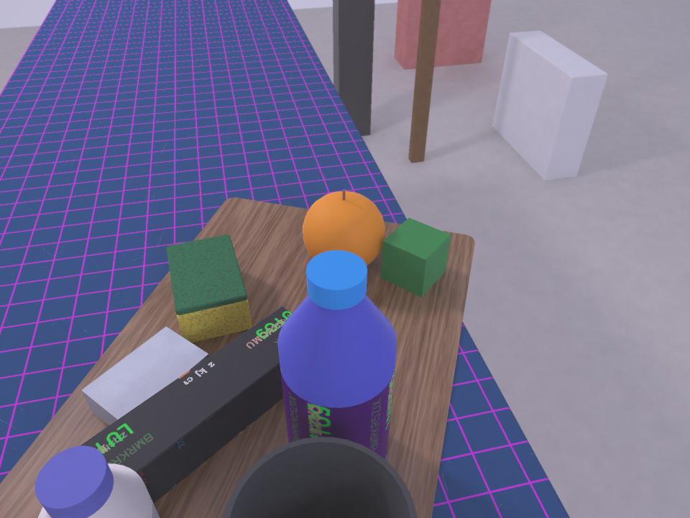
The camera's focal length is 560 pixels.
The range from the camera to the block near x=415, y=256 is 47.7 cm.
From where the picture was taken, the box near x=198, y=410 is about 35.9 cm away.
In the real scene, the sponge near x=208, y=288 and the box near x=198, y=410 are separated by 11.7 cm, point to point.
Out of the sponge near x=208, y=288 and the spot at x=85, y=166, closest to the camera is the sponge near x=208, y=288.
Along the camera's viewing axis, the spot at x=382, y=298 is 49.8 cm out.
Between the spot at x=571, y=13 and the spot at x=26, y=334, the more distant from the lens is the spot at x=571, y=13.
From the viewpoint, the spot at x=518, y=239 is farther than the spot at x=131, y=37 by approximately 107.3 cm.
In camera coordinates, the spot at x=190, y=422 has a depth of 35.2 cm.
